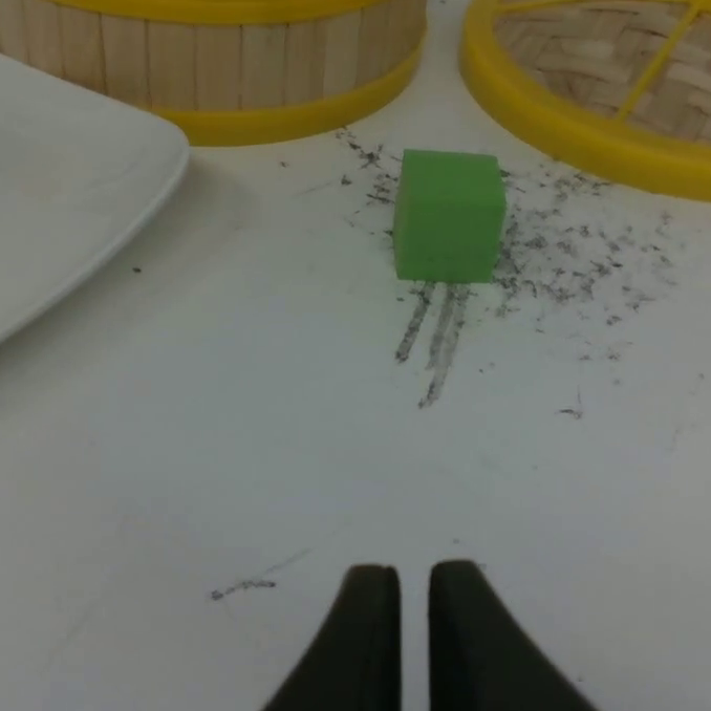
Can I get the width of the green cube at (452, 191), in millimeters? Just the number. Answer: 37
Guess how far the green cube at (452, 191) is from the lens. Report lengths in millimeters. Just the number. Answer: 327
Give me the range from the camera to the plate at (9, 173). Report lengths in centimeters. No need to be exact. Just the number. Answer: 36
